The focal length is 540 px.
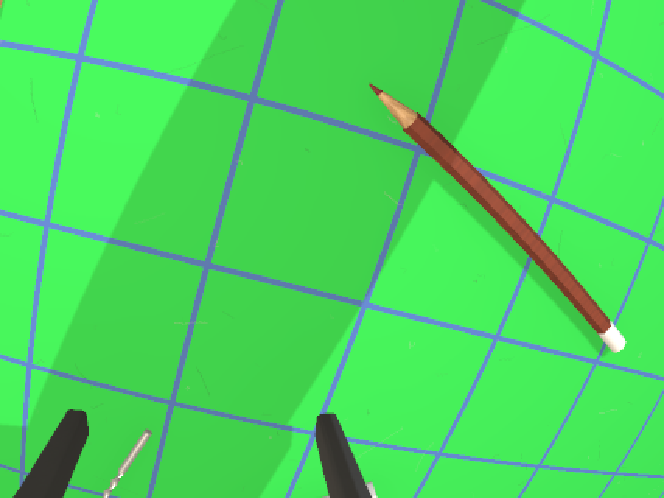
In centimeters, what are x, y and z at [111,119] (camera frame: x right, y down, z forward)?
(-6.6, -4.0, 15.1)

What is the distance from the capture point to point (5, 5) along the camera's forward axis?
0.134 meters

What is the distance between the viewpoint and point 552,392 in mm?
209

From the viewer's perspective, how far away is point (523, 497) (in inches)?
8.92

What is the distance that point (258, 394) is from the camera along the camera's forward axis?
7.35 inches

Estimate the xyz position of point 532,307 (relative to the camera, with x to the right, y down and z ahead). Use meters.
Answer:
(0.076, 0.021, 0.195)

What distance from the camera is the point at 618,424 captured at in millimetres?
224

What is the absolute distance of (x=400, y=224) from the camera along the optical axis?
0.579ft

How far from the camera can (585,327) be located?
0.202 metres

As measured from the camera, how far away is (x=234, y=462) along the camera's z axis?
0.194m

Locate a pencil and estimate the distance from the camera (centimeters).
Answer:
(503, 215), 17.4 centimeters
